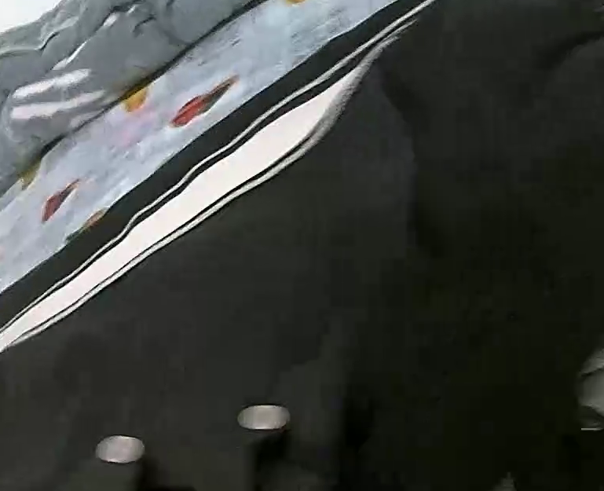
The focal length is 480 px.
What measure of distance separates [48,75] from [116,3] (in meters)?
0.149

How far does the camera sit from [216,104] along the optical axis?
1.410 ft

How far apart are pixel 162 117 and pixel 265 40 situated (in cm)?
13.7

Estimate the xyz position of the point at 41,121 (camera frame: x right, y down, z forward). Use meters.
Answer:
(-0.371, -0.155, 0.587)

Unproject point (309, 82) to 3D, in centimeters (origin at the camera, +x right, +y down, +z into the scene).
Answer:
(0.2, -8.6, 24.9)

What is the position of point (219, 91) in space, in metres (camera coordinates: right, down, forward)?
(-0.084, -0.144, 0.449)

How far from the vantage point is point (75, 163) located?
1.912 ft

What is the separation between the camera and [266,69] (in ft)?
1.372

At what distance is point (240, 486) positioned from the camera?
0.070 metres

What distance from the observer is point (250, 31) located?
48.6cm

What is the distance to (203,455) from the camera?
7.7cm

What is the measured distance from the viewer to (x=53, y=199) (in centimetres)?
56.4

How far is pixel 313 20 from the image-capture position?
1.417 feet

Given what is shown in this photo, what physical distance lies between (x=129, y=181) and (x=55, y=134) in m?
0.273

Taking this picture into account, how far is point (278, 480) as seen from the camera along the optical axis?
74 mm

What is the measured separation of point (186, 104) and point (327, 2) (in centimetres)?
17.5
